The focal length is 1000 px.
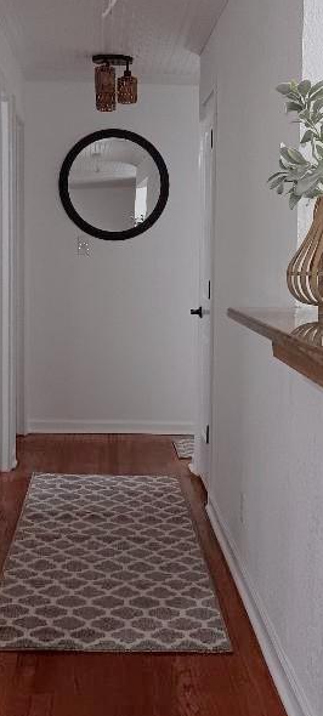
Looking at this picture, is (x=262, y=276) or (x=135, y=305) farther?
(x=135, y=305)

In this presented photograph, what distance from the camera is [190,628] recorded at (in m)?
3.20

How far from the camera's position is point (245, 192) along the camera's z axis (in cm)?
368

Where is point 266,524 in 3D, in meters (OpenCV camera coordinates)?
(0.32, 0.51, 3.10)

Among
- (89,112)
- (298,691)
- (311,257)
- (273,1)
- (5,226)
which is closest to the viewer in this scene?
(311,257)

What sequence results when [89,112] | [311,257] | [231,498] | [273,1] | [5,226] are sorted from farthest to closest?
[89,112], [5,226], [231,498], [273,1], [311,257]

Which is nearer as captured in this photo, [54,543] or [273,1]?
[273,1]

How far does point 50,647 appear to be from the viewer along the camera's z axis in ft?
9.89

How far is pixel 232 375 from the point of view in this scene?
4019mm

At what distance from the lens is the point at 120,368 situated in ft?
21.9

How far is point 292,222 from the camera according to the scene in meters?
2.77

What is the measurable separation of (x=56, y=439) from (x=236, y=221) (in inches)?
112

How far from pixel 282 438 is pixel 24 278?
12.9ft

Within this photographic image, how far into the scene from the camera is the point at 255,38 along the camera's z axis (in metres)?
3.45

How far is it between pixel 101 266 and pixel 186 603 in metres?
3.51

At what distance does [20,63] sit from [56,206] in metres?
1.01

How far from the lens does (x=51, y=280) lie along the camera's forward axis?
259 inches

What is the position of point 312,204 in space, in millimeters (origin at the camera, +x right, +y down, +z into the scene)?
(407, -414, 2692)

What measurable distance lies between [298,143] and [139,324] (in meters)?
3.99

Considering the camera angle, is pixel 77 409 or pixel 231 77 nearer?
pixel 231 77

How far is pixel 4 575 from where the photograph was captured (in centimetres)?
366

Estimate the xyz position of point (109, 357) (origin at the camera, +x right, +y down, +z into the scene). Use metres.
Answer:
(-0.34, -0.01, 6.67)

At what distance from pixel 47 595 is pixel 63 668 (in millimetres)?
588
